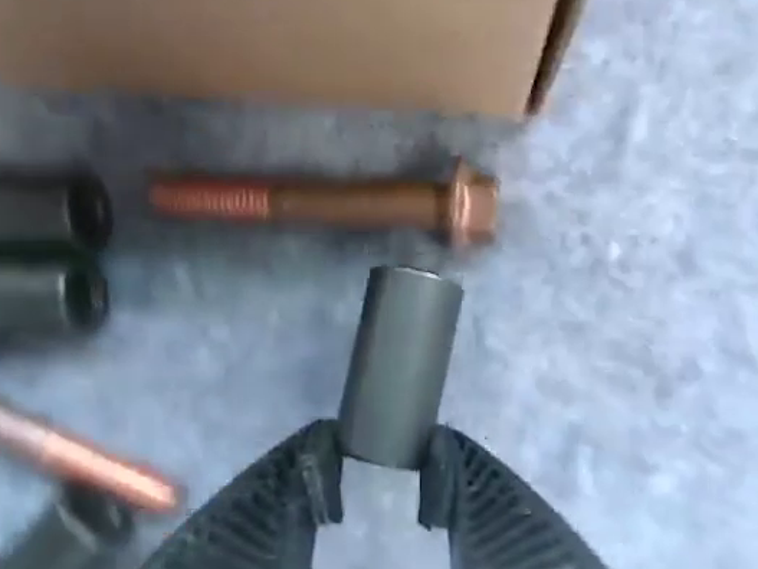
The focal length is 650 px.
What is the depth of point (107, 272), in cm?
15.3
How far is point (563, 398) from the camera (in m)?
0.14
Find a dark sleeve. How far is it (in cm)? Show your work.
Location: (399, 360)
Edge pixels: (377, 464), (419, 272)
Size in pixels = √((419 - 377)² + (464 - 272)²) = 197 px
Actual size ≈ 3.5 cm
Distance = focal length · actual size / size in pixels = 650 · 3.5 / 197 = 11.5 cm
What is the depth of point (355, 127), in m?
0.15
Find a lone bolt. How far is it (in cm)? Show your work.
Location: (317, 202)
Edge pixels: (183, 174), (496, 207)
Size in pixels = √((496 - 183)² + (207 - 174)²) = 315 px
Actual size ≈ 7.1 cm
Distance = focal length · actual size / size in pixels = 650 · 7.1 / 315 = 14.7 cm
